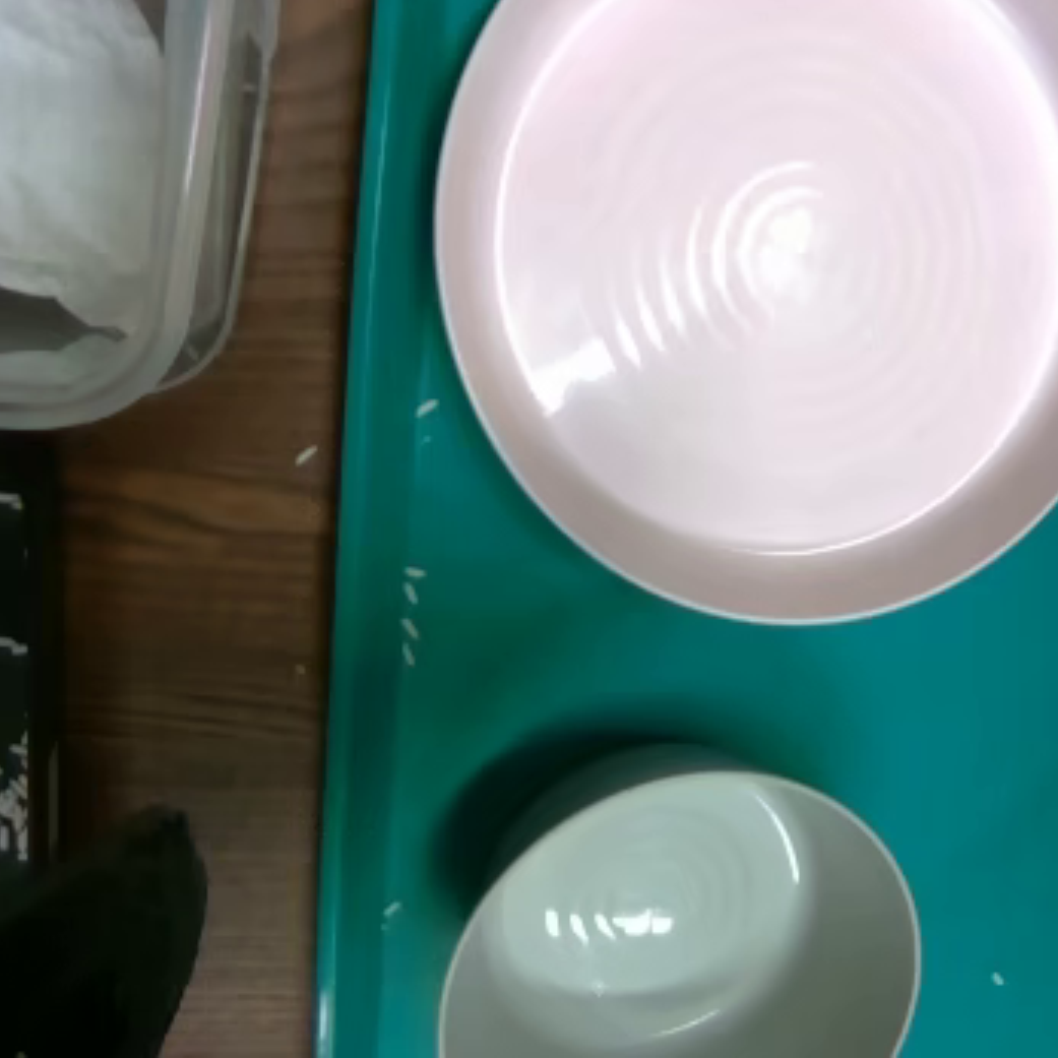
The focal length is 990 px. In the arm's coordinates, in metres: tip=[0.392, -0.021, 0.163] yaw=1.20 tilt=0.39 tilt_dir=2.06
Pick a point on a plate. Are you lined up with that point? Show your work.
Plate: at (794, 218)
Going straight down, the gripper lands at: (508, 539)
Offset right in the image ≈ 0.073 m
Offset up in the image ≈ 0.082 m
Image right, in the arm's axes = (cos(yaw), sin(yaw)) = (cos(1.20), sin(1.20)) = (0.362, 0.932)
Image up, in the arm's axes = (-sin(yaw), cos(yaw)) = (-0.932, 0.362)
Move = offset right × image right + offset up × image up = 0.073 × (0.362, 0.932) + 0.082 × (-0.932, 0.362) = (-0.050, 0.098) m
Goal = tip + move = (0.392, -0.021) + (-0.050, 0.098) = (0.342, 0.077) m
Distance to move = √((-0.050)² + 0.098²) = 0.110 m
Lined up (within 0.02 m)? 0.110 ≥ 0.02, so no
